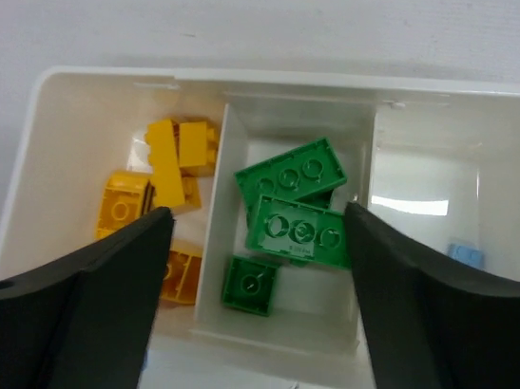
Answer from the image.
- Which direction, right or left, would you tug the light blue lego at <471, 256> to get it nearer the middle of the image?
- Left
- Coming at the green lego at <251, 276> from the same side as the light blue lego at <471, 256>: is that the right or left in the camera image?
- Right
